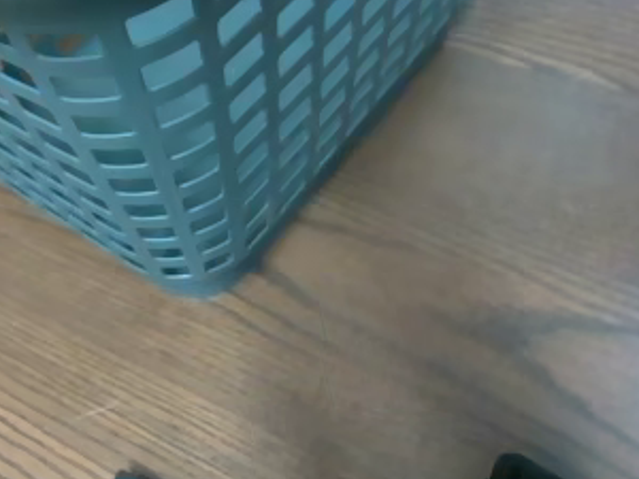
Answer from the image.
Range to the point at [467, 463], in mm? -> 380 mm
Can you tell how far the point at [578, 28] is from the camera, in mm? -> 558 mm
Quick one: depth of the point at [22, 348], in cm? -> 42.1 cm
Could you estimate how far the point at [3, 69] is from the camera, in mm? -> 262 mm
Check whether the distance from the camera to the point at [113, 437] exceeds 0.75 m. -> Nope
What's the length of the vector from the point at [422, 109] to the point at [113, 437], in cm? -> 31.2 cm
